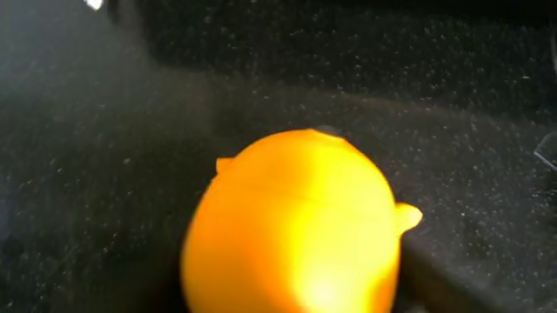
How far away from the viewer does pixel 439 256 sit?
0.592 feet

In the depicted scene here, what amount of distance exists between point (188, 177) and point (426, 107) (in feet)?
0.61

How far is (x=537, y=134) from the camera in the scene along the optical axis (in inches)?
7.85

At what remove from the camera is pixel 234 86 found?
9.10 inches

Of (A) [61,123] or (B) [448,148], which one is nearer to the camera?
(B) [448,148]

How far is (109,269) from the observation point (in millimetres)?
193

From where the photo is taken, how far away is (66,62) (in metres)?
0.25

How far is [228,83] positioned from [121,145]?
9.8 centimetres

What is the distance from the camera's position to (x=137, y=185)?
0.692 feet

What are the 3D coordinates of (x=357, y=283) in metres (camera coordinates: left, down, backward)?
(-0.019, 0.028, -0.063)

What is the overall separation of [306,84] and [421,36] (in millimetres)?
104

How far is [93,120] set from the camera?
232 mm

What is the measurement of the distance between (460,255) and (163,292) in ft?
0.62

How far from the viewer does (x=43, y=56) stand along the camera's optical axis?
0.26 m

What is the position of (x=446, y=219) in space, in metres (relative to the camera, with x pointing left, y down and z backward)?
(-0.116, 0.042, -0.187)

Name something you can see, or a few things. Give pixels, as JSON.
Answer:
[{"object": "orange toy", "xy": [296, 227]}]

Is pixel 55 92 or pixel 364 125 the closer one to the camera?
pixel 364 125

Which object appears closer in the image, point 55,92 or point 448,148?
point 448,148
